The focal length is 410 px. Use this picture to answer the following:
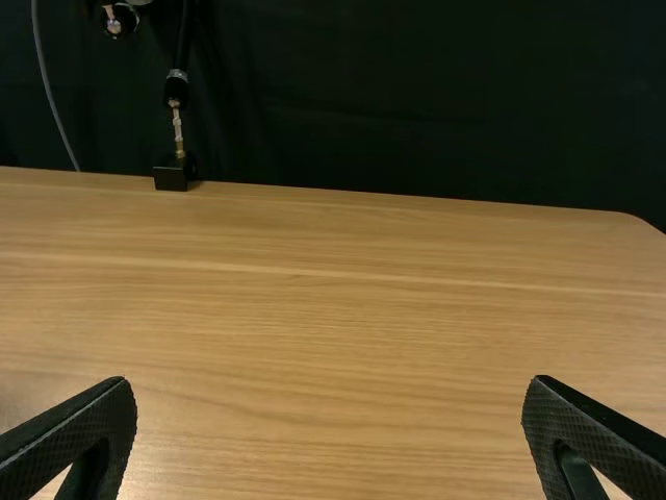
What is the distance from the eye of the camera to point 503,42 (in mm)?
608

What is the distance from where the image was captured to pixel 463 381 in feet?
1.001

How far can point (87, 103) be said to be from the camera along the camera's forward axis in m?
0.664

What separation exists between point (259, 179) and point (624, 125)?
0.624 metres

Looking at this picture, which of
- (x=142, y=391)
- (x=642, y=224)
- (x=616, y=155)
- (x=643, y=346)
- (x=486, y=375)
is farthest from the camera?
(x=616, y=155)

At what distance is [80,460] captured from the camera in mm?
82

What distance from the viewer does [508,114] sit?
25.94 inches

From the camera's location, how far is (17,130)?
27.08 inches

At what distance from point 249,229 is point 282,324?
17.7cm

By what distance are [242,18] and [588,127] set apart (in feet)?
1.917

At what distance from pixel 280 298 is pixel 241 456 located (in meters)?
0.160

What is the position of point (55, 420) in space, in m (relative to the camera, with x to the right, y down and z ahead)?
(-0.048, 0.030, 0.071)

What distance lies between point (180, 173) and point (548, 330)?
0.490 meters

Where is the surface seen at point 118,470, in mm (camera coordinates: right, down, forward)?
(-46, 48, 89)

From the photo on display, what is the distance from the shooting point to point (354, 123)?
677mm

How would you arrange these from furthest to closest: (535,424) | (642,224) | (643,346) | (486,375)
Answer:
1. (642,224)
2. (643,346)
3. (486,375)
4. (535,424)

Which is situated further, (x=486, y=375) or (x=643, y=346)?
(x=643, y=346)

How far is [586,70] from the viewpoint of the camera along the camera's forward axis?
623 mm

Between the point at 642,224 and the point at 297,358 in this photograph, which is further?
the point at 642,224

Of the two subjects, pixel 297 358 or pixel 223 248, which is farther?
pixel 223 248

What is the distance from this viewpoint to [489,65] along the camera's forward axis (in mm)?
624

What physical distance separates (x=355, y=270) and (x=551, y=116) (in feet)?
1.563

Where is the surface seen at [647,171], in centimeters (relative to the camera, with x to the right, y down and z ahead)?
(56.2, -14.1, 69.8)
